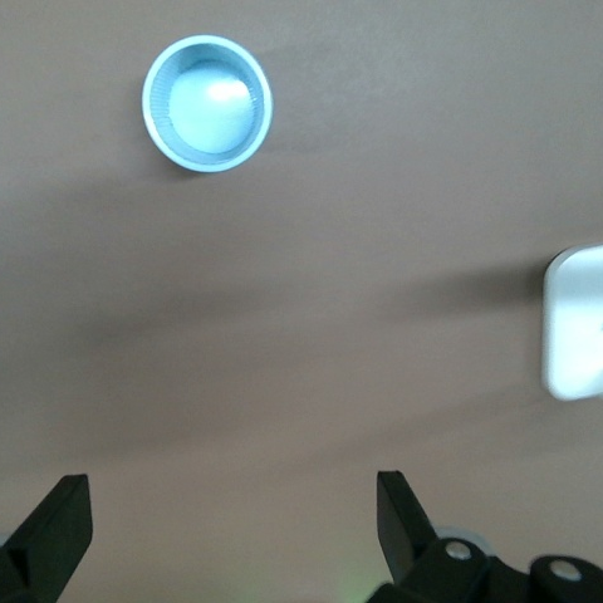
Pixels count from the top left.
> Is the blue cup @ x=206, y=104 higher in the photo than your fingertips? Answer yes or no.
Yes
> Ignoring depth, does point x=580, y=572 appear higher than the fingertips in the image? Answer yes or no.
No
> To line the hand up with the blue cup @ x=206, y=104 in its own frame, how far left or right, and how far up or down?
Left by 3.9 centimetres / up by 20.2 centimetres
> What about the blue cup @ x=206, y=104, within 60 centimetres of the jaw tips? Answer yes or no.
Yes
